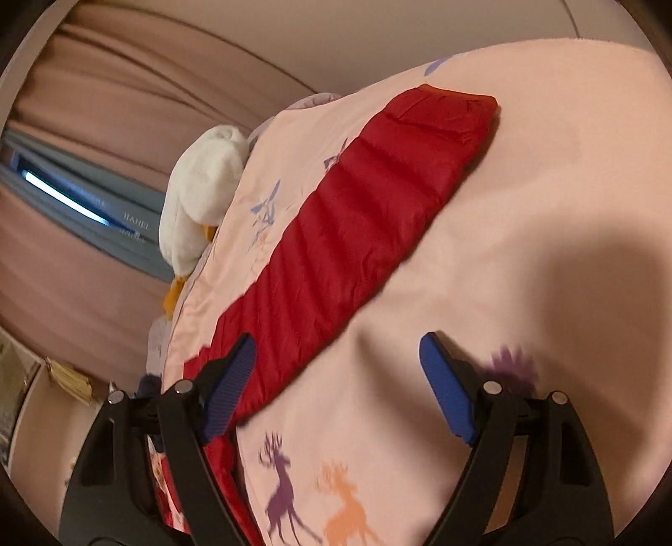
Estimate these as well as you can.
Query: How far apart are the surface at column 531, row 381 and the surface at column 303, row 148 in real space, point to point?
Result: About 48 cm.
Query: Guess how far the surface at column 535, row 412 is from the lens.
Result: About 5 cm.
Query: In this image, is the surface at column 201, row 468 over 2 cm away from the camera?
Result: Yep.
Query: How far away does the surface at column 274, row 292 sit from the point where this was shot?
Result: About 24 cm.
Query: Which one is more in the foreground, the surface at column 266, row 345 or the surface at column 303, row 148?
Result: The surface at column 266, row 345.
